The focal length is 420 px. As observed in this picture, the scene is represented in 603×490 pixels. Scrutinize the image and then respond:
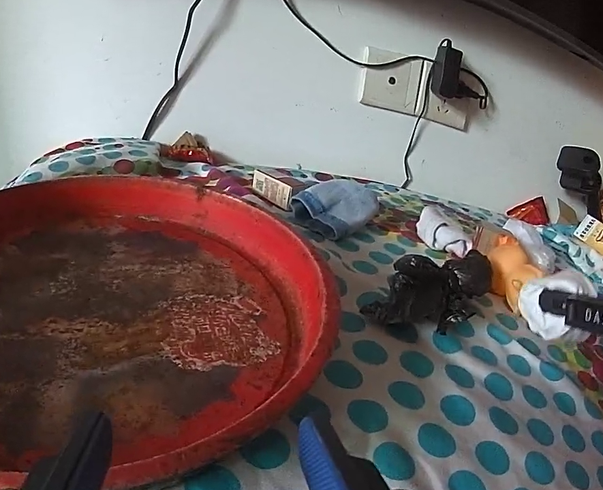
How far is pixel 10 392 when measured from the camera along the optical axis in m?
0.169

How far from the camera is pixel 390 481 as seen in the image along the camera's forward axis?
18.1 cm

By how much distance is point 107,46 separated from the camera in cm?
50.9

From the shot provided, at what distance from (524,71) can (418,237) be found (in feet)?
1.244

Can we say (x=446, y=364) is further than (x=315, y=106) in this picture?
No

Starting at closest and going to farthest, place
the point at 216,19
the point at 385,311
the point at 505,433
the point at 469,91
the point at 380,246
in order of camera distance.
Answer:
the point at 505,433, the point at 385,311, the point at 380,246, the point at 216,19, the point at 469,91

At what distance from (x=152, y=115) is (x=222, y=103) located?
103 millimetres

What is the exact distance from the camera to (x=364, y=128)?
0.606 m

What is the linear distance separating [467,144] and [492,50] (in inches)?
6.38

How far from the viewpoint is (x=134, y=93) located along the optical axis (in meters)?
0.547

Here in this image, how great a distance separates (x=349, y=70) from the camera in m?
0.565

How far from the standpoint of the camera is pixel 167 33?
51.5 centimetres

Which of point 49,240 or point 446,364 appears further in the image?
point 49,240

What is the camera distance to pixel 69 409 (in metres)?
0.173

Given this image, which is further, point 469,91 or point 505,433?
point 469,91

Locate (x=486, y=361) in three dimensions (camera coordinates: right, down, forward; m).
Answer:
(0.144, 0.081, 0.289)

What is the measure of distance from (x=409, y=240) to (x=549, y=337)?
207mm

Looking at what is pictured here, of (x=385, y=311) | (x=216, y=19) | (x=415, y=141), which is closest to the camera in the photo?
(x=385, y=311)

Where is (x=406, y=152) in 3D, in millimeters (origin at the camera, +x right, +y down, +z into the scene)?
(165, -144, 626)

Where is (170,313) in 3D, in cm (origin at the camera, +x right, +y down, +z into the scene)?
(-8.5, 4.4, 26.2)

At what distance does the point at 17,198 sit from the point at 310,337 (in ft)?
0.968

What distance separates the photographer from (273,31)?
531 millimetres

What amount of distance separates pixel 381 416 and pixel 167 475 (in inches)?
5.33
